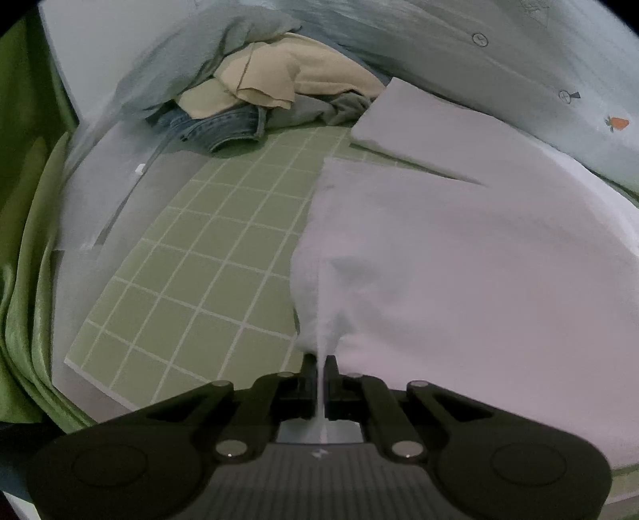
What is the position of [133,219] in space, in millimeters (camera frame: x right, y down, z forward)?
(-199, -68, 270)

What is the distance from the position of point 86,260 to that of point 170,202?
0.11m

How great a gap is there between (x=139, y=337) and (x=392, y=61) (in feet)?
2.02

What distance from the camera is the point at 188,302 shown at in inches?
8.45

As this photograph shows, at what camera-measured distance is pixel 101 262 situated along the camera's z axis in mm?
236

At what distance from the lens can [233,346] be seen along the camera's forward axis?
19.6cm

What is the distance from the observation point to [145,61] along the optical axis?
275 mm

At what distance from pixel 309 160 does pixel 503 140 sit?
31.9 centimetres

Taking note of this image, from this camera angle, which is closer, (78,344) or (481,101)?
(78,344)

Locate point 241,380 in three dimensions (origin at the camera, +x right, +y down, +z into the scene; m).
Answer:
(-0.051, 0.062, 0.182)

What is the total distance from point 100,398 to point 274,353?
0.14 m

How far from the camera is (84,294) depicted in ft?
0.71

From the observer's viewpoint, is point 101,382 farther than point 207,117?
No

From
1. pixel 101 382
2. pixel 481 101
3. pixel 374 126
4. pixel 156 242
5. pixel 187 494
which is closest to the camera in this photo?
pixel 187 494

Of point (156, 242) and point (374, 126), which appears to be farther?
point (374, 126)

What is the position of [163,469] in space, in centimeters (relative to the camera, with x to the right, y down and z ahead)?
(-3.2, 3.8, 4.7)

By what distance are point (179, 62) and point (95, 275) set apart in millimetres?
274

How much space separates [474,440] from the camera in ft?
0.19

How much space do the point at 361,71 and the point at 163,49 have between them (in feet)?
0.97

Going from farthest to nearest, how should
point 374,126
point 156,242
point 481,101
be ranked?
point 481,101 > point 374,126 > point 156,242

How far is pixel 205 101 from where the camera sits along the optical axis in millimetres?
313

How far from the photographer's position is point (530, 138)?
408 millimetres

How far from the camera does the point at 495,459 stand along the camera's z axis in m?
0.05
